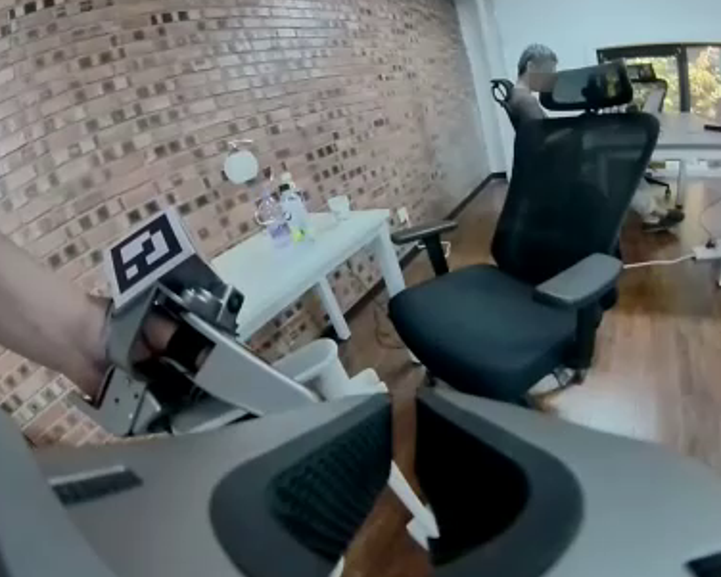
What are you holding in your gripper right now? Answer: Nothing
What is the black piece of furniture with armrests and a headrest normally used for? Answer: It is normally used for sitting on, such as when working at a desk.
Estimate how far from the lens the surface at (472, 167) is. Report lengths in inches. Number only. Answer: 106.3
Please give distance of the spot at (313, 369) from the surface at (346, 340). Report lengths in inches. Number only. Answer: 57.8
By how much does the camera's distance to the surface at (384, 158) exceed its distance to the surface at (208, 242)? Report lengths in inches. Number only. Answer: 25.4
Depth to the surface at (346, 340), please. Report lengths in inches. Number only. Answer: 64.9
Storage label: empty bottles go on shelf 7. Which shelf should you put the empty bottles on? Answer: Shelf 7
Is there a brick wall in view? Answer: Yes, there is
